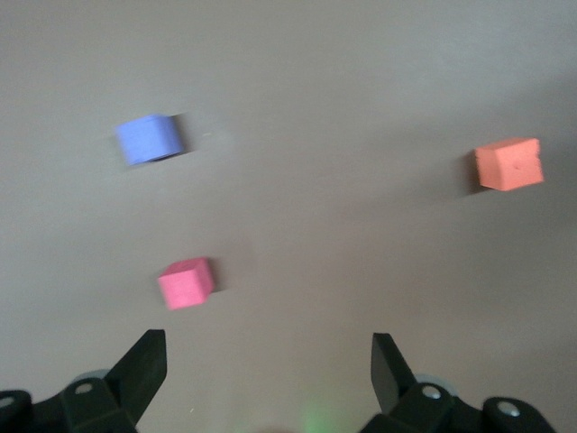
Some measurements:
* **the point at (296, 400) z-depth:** 674 mm
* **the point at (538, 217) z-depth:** 573 mm
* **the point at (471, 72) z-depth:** 521 mm
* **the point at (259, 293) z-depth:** 620 mm
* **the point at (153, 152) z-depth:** 506 mm
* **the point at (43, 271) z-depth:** 621 mm
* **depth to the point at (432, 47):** 514 mm
